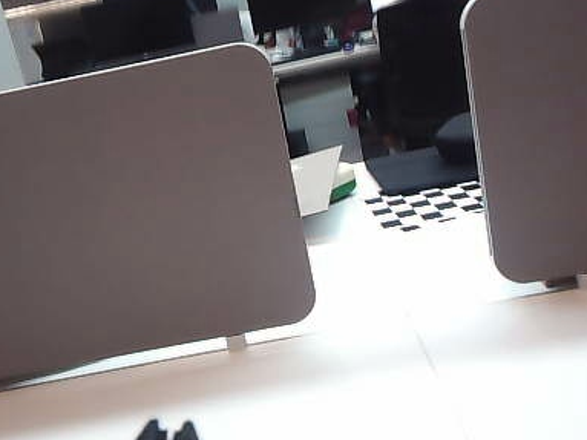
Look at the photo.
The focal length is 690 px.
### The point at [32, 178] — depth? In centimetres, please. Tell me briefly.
Looks like 74.4 centimeters.

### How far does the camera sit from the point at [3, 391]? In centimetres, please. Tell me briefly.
It's 84.1 centimeters away.

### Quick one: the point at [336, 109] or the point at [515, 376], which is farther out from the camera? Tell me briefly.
The more distant is the point at [336, 109].

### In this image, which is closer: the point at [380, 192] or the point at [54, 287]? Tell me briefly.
Should be the point at [54, 287].

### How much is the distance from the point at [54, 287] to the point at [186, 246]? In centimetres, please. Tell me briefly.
~16.1 centimeters

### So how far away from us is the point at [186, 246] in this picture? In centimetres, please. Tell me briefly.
About 78.5 centimeters from the camera.

